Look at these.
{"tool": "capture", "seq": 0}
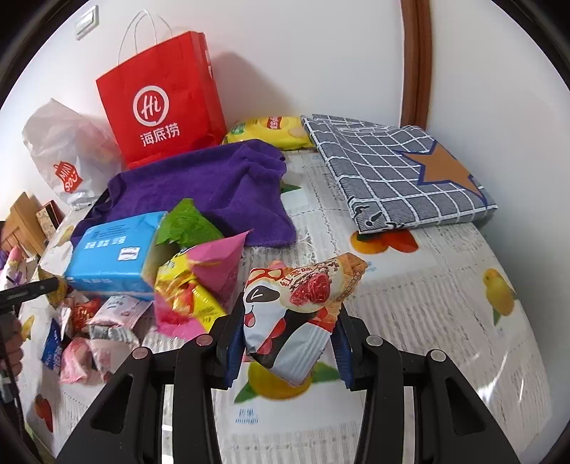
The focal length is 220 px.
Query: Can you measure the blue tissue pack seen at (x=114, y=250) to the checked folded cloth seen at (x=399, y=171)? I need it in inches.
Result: A straight line from the blue tissue pack seen at (x=114, y=250) to the checked folded cloth seen at (x=399, y=171) would be 14.7 inches long.
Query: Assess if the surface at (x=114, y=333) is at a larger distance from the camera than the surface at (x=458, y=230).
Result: Nope.
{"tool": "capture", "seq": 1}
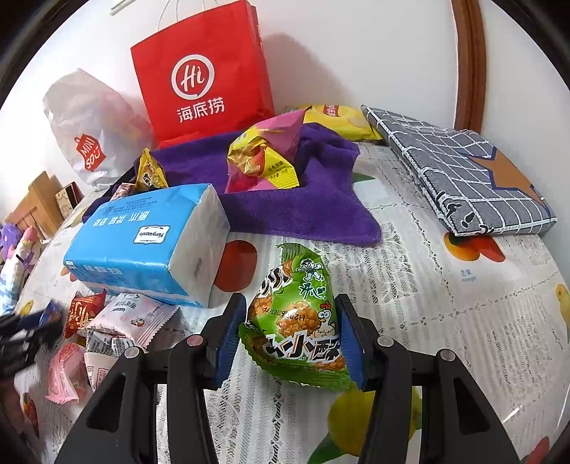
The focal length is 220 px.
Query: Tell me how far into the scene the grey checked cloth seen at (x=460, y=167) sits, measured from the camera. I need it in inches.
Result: Seen from the camera, the grey checked cloth seen at (x=460, y=167) lies at a depth of 8.7 inches.
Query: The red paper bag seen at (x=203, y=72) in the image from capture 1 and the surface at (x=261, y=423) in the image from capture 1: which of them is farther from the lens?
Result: For the red paper bag seen at (x=203, y=72) in the image from capture 1 versus the surface at (x=261, y=423) in the image from capture 1, the deeper object is the red paper bag seen at (x=203, y=72) in the image from capture 1.
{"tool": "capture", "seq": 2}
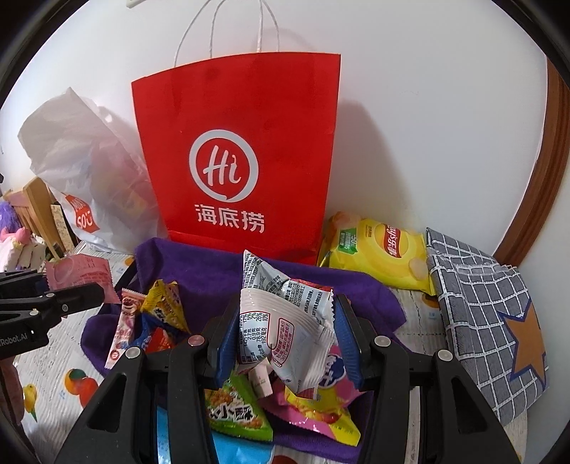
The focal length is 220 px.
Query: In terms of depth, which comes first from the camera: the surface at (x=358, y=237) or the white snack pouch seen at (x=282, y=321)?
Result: Checking the surface at (x=358, y=237) against the white snack pouch seen at (x=282, y=321), the one with less depth is the white snack pouch seen at (x=282, y=321).
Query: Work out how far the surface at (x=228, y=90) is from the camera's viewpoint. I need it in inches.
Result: In camera coordinates, the surface at (x=228, y=90) has a depth of 6.2 inches.
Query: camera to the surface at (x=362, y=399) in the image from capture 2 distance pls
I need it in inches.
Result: In camera coordinates, the surface at (x=362, y=399) in the image from capture 2 has a depth of 6.1 inches.
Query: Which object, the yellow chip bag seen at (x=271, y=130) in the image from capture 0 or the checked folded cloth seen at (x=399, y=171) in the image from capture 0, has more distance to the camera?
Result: Depth comparison of the yellow chip bag seen at (x=271, y=130) in the image from capture 0 and the checked folded cloth seen at (x=399, y=171) in the image from capture 0: the farther is the yellow chip bag.
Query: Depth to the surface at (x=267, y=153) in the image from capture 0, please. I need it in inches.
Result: From the lens, the surface at (x=267, y=153) in the image from capture 0 is about 13.1 inches away.
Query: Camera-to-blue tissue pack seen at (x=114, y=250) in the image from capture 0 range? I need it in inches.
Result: The camera's distance to the blue tissue pack seen at (x=114, y=250) in the image from capture 0 comes out to 6.5 inches.
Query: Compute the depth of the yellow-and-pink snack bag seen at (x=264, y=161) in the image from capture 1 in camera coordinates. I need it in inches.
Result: The yellow-and-pink snack bag seen at (x=264, y=161) in the image from capture 1 is at a depth of 7.0 inches.
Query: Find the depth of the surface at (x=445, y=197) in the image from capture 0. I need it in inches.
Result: The distance from the camera to the surface at (x=445, y=197) in the image from capture 0 is 8.9 inches.
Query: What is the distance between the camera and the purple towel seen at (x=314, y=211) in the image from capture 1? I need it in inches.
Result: The depth of the purple towel seen at (x=314, y=211) in the image from capture 1 is 6.8 inches.
